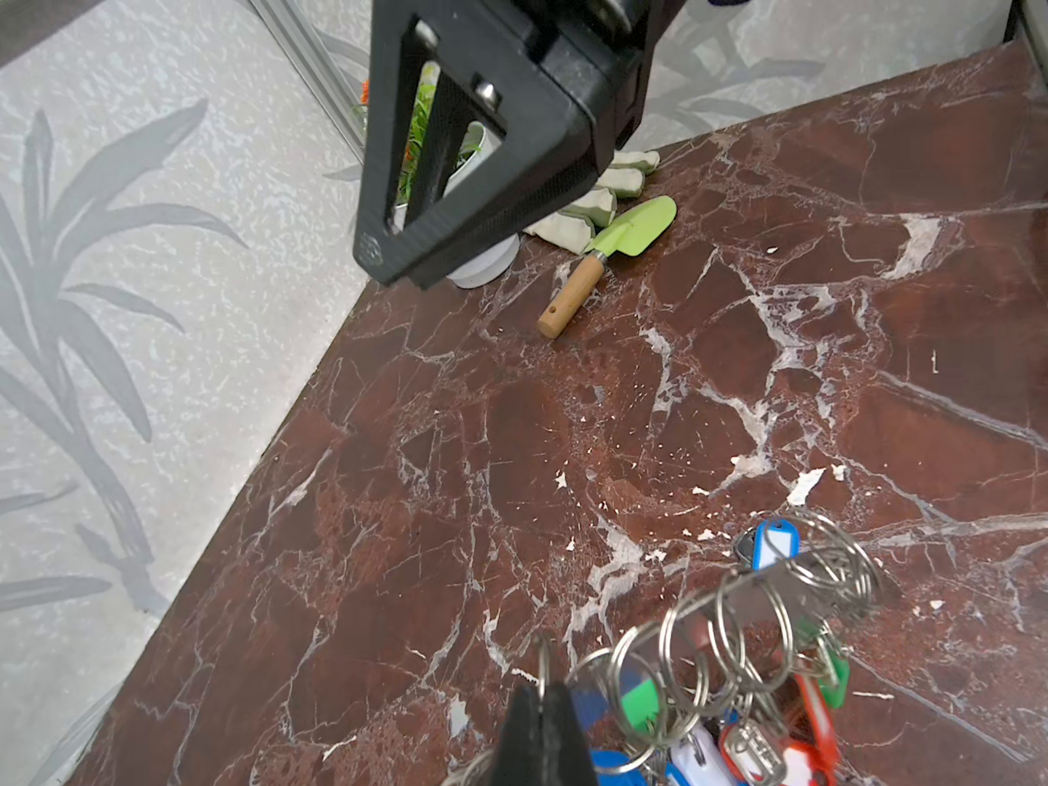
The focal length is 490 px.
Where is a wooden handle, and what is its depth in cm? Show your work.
Position in the image: (586, 276)
Edge pixels: (543, 334), (602, 255)
Size in the image = sqrt((602 - 543)**2 + (334 - 255)**2) = 99 px
Physical size ~ 9.0 cm
Distance from the camera = focal length * physical size / size in the image = 490 * 9.0 / 99 = 44.5 cm
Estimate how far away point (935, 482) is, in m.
0.255
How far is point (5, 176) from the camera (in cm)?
42.2
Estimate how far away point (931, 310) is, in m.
0.308
